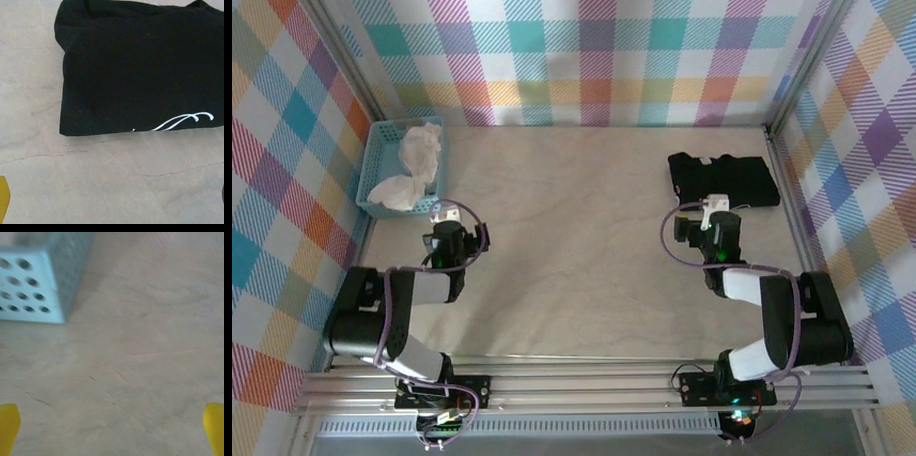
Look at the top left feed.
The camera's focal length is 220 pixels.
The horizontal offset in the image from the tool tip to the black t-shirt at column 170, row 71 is 4.3 centimeters right.
